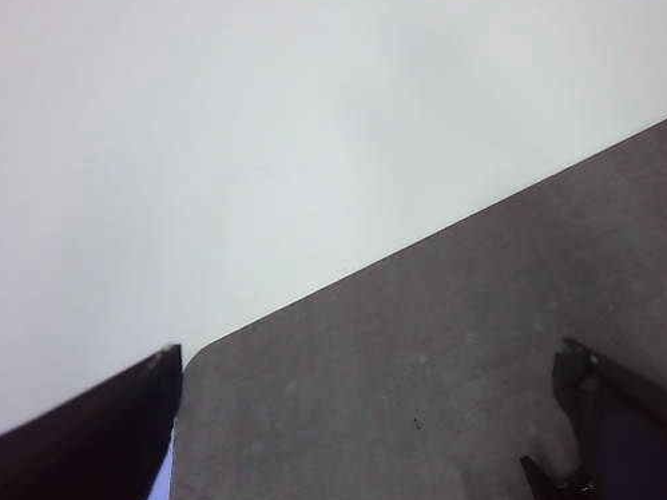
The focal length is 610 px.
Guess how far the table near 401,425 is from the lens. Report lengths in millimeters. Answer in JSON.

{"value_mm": 707}

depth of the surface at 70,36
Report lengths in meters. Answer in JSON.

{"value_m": 0.673}

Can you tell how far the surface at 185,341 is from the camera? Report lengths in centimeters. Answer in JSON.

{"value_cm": 97.2}

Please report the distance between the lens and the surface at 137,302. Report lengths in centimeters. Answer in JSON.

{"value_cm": 91.1}

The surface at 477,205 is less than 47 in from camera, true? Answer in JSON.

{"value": true}

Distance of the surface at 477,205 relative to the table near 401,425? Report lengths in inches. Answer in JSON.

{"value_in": 13.5}

